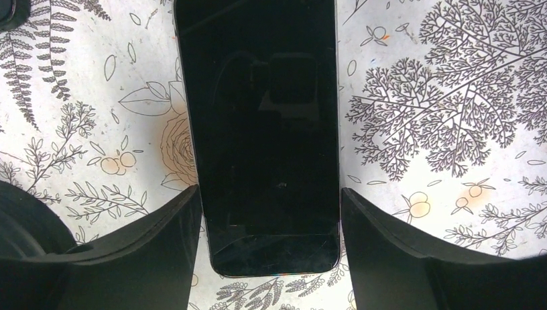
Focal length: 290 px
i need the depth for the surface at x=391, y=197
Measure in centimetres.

approx. 15.1 centimetres

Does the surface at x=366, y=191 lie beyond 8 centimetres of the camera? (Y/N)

Y

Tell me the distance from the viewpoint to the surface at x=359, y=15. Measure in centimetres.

approx. 13.2 centimetres

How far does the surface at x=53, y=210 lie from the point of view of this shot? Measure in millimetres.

approx. 157 millimetres

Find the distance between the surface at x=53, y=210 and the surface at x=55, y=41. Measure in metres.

approx. 0.088 metres

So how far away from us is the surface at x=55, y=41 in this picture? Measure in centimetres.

approx. 13.8 centimetres

